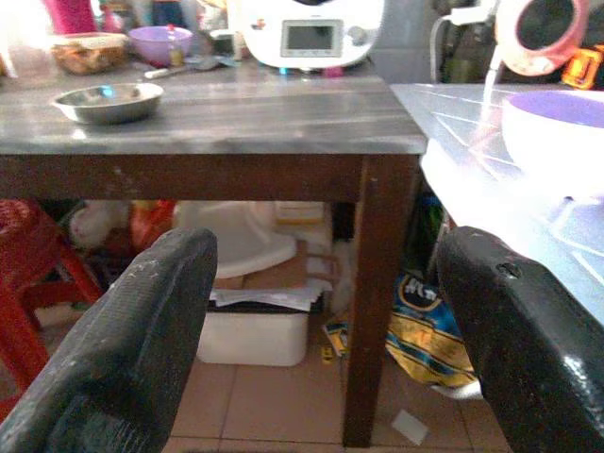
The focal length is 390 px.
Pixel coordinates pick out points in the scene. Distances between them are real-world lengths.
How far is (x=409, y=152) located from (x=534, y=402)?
39.8cm

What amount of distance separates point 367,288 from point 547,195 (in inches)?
12.09

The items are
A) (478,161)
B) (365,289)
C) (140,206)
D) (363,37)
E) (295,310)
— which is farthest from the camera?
(140,206)

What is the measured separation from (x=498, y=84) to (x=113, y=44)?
772 mm

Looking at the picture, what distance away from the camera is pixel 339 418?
2.918 feet

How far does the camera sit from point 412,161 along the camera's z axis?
1.497ft

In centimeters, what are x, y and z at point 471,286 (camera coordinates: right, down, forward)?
(3.7, 1.3, 8.4)

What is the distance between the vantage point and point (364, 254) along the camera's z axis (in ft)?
1.751

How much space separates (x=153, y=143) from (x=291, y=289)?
1.727 ft

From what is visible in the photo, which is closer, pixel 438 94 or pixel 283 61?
pixel 438 94

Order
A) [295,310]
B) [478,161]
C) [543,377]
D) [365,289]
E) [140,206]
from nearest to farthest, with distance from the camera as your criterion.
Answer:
[543,377]
[478,161]
[365,289]
[295,310]
[140,206]

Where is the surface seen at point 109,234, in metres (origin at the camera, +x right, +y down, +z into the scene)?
(-0.563, 0.023, 1.116)

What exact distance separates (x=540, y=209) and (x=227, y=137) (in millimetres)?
319

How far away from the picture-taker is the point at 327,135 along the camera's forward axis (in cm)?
44.0

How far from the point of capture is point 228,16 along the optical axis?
36.71 inches

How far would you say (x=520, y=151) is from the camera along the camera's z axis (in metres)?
0.294

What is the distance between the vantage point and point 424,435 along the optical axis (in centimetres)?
86.4

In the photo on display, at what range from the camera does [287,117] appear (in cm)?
50.2

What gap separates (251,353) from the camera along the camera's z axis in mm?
978

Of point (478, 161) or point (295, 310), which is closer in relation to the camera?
point (478, 161)

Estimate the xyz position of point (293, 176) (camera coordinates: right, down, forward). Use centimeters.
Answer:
(-1.3, -6.3, 49.0)

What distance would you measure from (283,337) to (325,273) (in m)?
0.185

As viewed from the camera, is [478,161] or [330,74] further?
[330,74]
